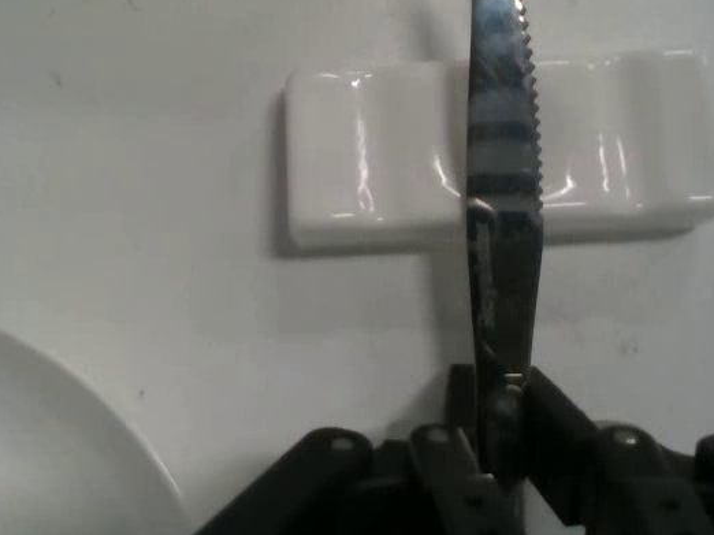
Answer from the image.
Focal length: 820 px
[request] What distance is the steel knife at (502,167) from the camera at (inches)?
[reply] 7.1 in
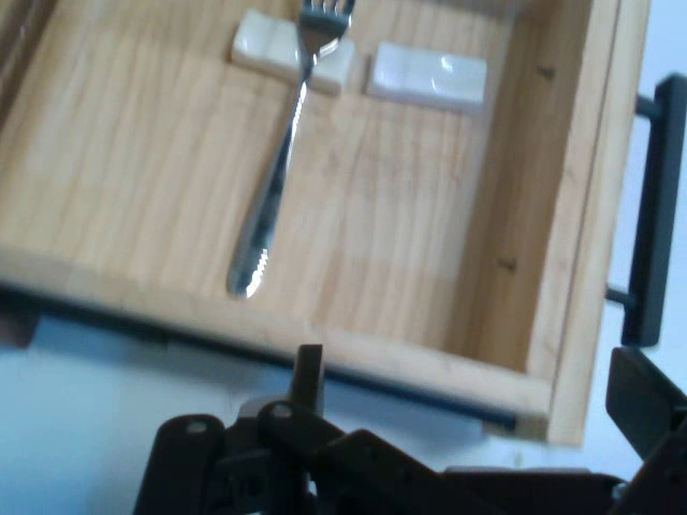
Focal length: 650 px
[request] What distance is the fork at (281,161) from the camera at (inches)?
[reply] 15.9 in
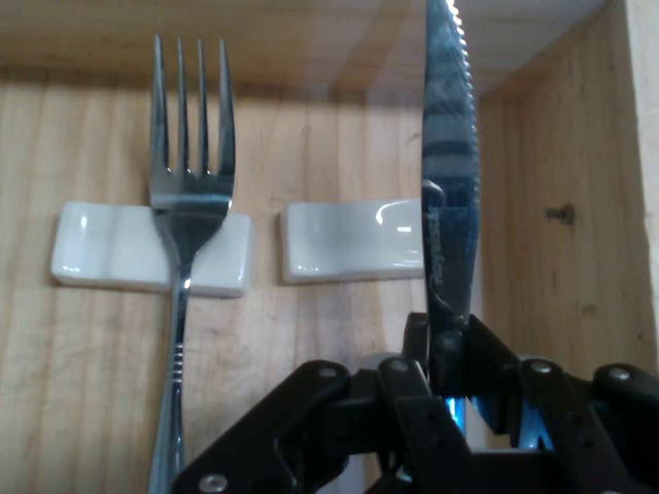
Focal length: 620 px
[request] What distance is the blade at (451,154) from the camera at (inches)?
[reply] 6.4 in
